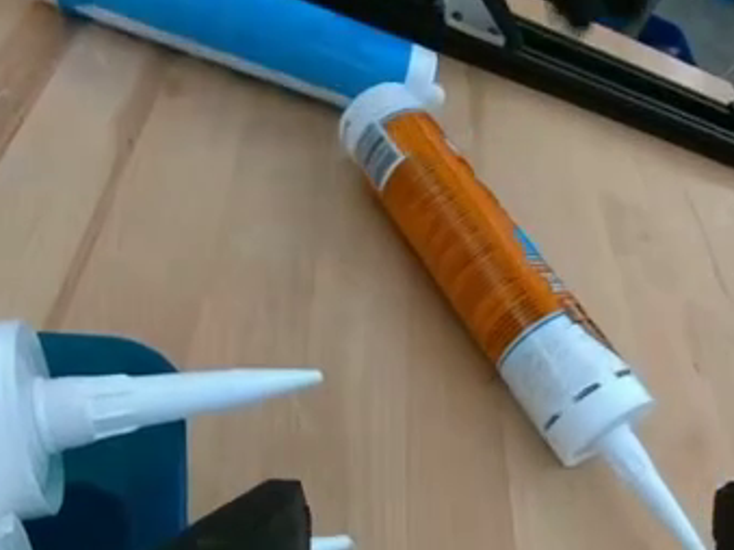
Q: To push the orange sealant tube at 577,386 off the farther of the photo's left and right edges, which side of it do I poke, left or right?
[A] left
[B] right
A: B
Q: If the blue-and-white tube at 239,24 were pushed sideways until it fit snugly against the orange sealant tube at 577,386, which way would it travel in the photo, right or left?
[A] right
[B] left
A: A
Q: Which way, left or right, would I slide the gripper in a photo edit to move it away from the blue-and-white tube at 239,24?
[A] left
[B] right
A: B
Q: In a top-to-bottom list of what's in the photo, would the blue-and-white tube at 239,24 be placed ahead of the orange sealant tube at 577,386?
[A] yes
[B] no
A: A
